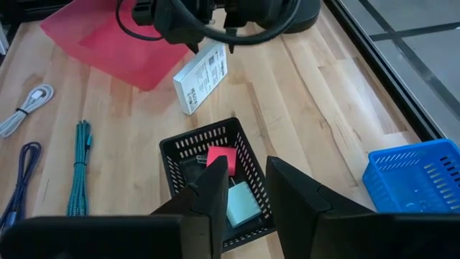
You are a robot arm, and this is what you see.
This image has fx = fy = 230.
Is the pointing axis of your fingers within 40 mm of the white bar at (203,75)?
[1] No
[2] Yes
[1]
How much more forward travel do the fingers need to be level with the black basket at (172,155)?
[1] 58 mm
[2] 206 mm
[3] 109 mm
[2]
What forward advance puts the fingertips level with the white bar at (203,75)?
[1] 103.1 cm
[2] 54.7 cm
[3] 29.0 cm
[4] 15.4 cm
[3]
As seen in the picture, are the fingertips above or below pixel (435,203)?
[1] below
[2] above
[2]
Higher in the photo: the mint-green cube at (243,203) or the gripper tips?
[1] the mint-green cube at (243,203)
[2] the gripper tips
[2]
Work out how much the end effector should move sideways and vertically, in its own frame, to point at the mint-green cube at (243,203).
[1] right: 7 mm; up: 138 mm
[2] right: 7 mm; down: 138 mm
[2]
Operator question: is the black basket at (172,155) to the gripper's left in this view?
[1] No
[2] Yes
[2]
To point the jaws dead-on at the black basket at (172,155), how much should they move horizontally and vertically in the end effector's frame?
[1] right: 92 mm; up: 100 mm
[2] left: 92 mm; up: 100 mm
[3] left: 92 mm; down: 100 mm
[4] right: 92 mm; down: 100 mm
[3]
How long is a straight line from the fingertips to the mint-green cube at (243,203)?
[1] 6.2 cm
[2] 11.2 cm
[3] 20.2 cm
[3]
